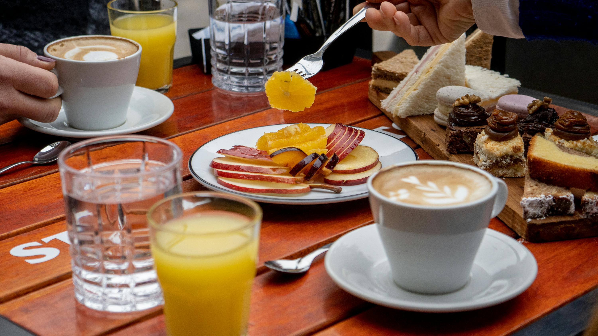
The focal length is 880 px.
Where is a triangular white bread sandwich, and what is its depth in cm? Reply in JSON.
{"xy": [428, 80], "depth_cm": 94.3}
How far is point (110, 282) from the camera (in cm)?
59.4
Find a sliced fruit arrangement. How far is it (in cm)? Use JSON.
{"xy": [298, 160], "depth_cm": 74.9}
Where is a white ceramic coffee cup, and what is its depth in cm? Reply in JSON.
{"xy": [434, 235], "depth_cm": 58.0}
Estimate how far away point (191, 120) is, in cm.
94.5
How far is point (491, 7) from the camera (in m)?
0.87
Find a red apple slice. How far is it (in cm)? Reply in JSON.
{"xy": [263, 187], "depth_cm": 73.3}
